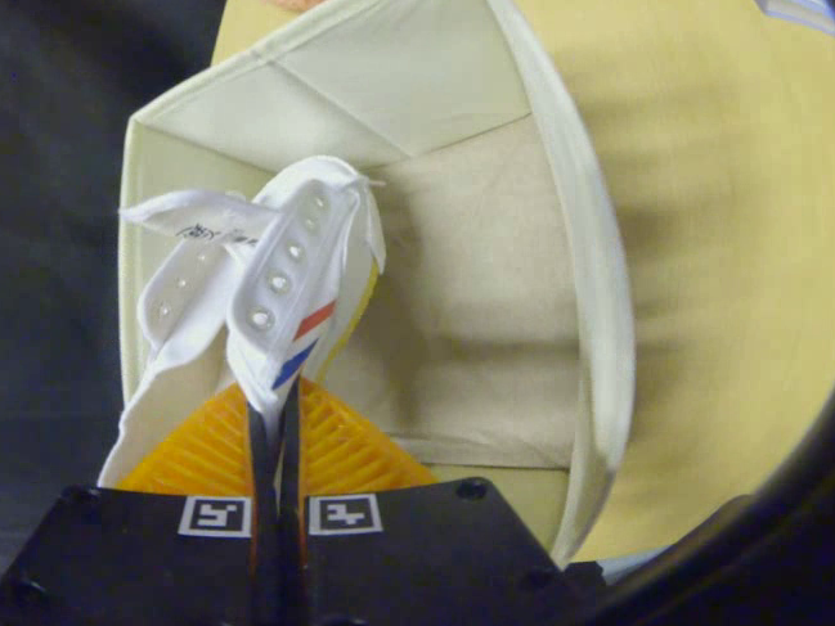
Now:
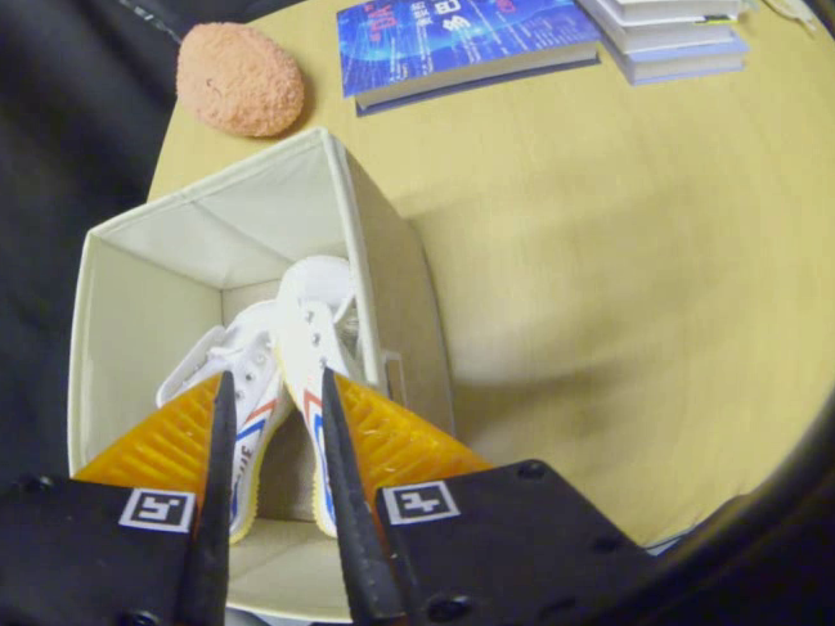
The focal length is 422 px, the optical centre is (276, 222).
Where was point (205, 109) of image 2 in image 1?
out of view
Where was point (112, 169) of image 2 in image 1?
[164, 66]
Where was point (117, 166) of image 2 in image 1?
[170, 63]
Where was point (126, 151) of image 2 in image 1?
[180, 48]
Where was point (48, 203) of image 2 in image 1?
[97, 116]
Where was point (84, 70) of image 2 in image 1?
out of view
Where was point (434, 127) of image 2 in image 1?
[562, 17]
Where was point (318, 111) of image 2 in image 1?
out of view
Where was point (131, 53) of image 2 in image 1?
out of view
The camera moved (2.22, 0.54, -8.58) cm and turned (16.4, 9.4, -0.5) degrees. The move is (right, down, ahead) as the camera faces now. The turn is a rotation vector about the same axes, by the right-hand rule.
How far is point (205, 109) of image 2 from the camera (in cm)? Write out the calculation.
In image 1: out of view, so can't triangulate
Estimated depth ≈ 50.8 cm
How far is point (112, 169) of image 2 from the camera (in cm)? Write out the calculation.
In image 1: (164, 66)
Lens distortion: too large to triangulate
Estimated depth ≈ 75.7 cm
